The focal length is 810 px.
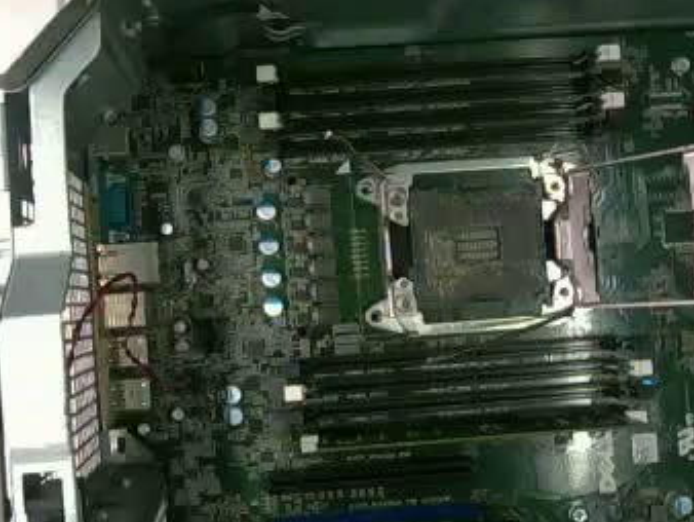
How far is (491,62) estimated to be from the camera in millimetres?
369

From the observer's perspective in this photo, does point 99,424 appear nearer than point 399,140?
Yes

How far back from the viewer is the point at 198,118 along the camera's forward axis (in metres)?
0.355

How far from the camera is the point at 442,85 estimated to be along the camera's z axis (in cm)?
36.8

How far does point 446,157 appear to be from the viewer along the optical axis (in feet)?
1.207

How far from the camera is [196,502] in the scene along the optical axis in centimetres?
34.8

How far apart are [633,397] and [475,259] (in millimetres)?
90

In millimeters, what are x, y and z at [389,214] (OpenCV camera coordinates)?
(18, -20, 361)

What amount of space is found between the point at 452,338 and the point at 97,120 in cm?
17.9

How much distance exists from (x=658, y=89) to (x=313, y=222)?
0.169 meters

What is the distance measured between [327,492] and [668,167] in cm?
21.1

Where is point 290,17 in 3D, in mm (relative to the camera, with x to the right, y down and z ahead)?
(-23, -98, 327)

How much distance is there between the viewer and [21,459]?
197 mm

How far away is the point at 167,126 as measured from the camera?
1.166ft

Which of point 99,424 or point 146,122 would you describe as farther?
point 146,122

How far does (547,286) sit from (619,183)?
58 mm

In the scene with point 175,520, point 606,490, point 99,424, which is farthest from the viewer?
point 606,490

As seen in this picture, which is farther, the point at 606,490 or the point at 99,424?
the point at 606,490

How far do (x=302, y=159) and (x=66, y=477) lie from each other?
19.7cm

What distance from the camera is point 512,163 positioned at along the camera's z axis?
1.211ft

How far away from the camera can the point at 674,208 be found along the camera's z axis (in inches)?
14.91

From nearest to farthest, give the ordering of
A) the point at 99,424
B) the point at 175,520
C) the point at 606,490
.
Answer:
the point at 99,424
the point at 175,520
the point at 606,490

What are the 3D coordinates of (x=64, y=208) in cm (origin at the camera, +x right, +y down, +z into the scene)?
(-7.7, -1.4, 21.5)
